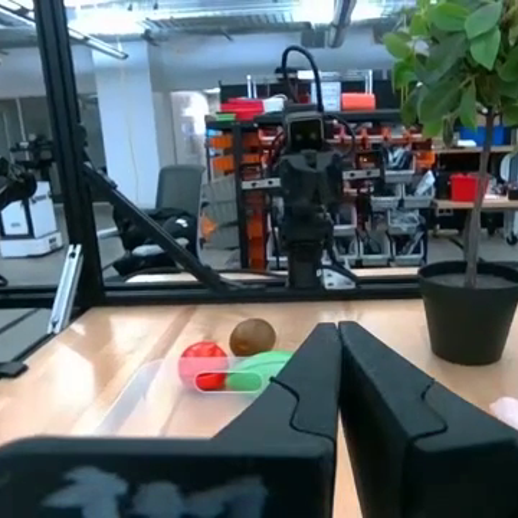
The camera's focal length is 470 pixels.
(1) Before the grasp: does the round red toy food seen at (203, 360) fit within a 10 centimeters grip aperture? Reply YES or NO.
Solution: YES
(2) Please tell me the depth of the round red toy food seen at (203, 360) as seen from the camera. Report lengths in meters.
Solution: 0.480 meters
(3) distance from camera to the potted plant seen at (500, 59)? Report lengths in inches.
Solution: 15.1 inches
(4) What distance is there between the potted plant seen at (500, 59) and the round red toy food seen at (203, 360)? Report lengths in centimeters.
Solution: 39.0 centimeters
